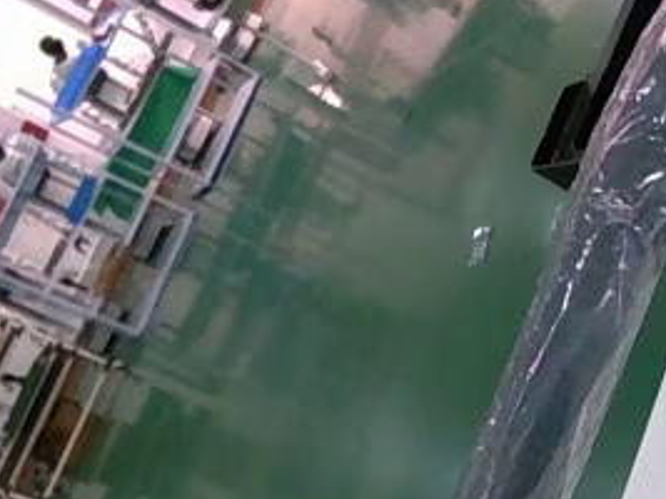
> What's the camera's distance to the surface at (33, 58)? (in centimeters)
That's 703.9 centimeters.
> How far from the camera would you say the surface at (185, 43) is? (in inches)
It's about 264.6 inches away.
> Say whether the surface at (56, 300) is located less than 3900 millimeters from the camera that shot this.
no
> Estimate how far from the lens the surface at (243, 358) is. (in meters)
Around 4.486 meters.
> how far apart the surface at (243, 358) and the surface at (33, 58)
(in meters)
Close to 3.565 meters.
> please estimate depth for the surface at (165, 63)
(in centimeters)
The depth is 650.8 centimeters.
